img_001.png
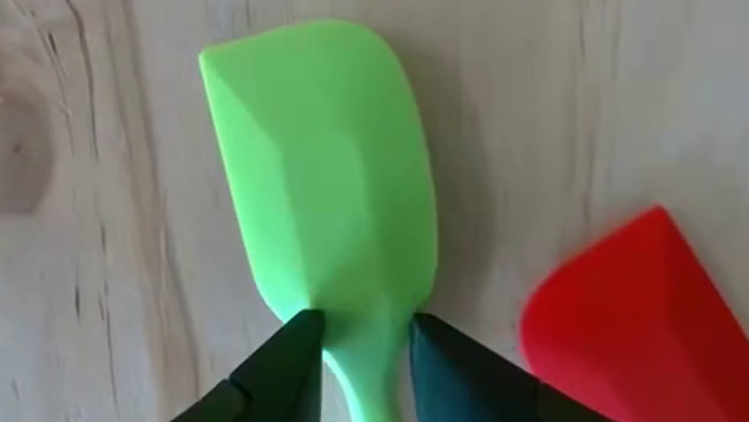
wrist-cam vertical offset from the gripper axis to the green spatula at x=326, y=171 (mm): up by 36
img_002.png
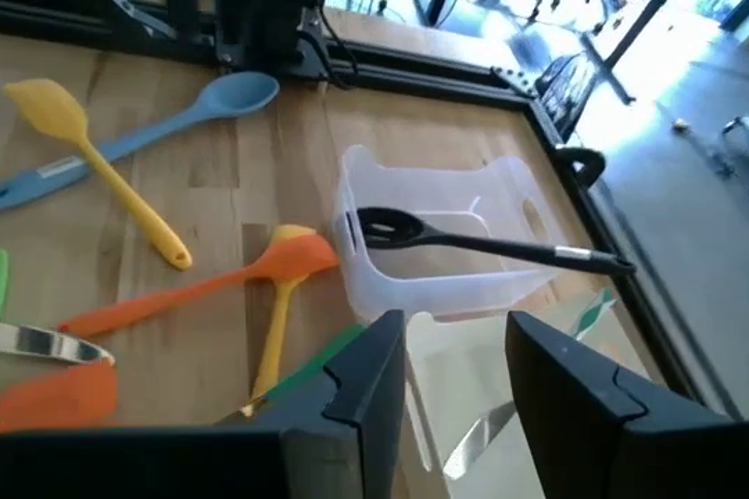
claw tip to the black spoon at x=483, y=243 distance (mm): 303
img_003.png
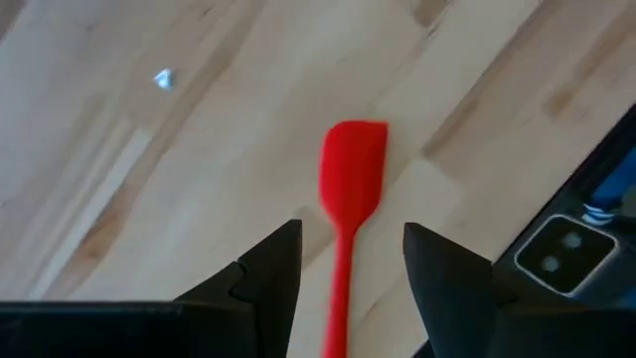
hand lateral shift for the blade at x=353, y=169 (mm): right by 10
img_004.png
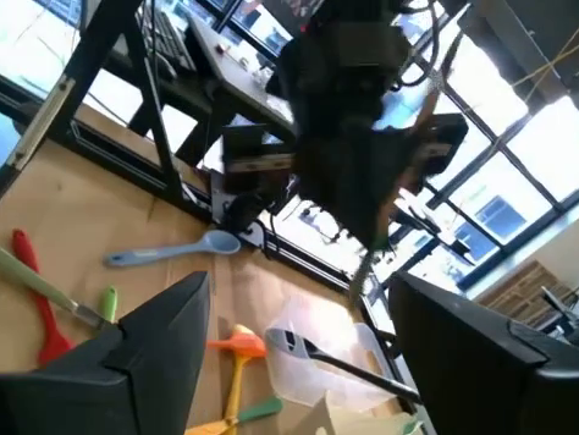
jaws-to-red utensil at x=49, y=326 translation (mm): left by 231 / down by 185 / forward by 233
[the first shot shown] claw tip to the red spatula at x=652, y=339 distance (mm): 55
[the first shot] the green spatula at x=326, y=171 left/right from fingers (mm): left by 8
